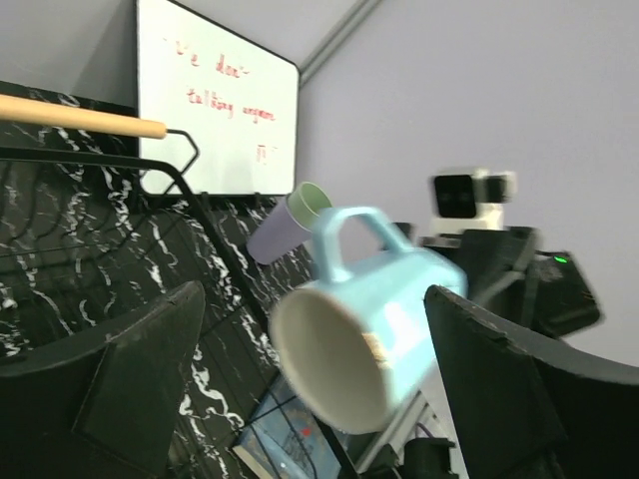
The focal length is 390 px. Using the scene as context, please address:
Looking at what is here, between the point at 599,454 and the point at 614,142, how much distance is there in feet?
2.493

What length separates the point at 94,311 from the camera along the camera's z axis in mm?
453

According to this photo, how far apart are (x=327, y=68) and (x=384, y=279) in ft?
2.618

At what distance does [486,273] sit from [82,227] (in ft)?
1.610

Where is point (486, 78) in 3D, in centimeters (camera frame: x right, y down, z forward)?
(31.3, -31.1, 72.9)

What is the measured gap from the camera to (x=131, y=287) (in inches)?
19.91

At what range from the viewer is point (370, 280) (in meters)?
0.205

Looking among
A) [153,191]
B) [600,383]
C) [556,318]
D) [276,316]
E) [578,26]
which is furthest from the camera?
[578,26]

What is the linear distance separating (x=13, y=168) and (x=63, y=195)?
0.198ft

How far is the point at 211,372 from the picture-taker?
0.517 meters

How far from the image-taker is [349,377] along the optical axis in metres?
0.209

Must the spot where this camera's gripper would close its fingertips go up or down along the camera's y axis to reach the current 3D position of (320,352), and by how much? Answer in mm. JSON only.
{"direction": "down", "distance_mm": 43}

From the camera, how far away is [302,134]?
0.943 m

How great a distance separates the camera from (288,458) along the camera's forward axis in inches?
19.88

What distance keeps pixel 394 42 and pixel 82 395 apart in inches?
34.71

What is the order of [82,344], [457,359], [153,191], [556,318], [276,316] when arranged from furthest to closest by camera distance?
1. [153,191]
2. [556,318]
3. [276,316]
4. [457,359]
5. [82,344]

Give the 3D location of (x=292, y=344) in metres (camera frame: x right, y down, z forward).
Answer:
(-0.017, 0.059, 0.227)

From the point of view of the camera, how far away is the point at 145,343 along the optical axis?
9.8 cm

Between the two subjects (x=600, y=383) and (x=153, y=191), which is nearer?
(x=600, y=383)

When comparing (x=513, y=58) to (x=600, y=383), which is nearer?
(x=600, y=383)

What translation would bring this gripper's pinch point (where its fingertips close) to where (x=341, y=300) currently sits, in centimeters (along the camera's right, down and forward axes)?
(1.2, 0.9, 4.0)

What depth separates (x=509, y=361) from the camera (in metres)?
0.087

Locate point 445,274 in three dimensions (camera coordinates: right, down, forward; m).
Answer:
(0.078, 0.020, 0.241)

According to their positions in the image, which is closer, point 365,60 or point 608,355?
point 608,355

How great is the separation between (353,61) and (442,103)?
22.5cm

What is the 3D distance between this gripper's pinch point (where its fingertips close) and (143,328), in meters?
0.067

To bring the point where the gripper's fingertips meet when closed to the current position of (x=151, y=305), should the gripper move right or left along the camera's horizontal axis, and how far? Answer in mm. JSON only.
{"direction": "left", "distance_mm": 48}
